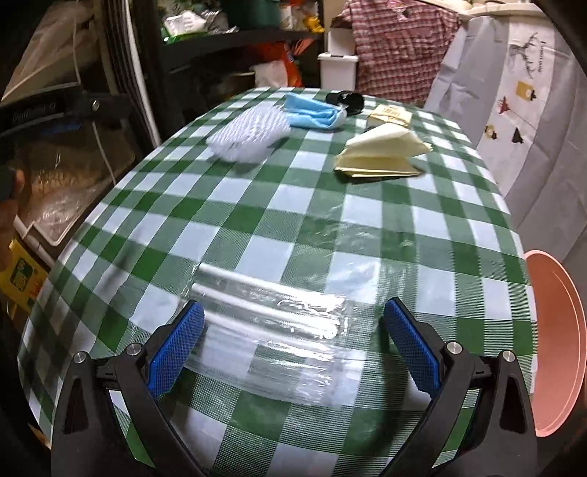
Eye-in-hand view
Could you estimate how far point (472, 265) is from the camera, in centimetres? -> 12.7 cm
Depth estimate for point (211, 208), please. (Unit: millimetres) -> 176 mm
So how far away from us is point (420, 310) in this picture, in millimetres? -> 115 mm
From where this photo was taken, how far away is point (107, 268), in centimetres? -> 14.1 cm
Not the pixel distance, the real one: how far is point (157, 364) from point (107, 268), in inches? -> 5.4 in
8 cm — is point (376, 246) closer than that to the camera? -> no
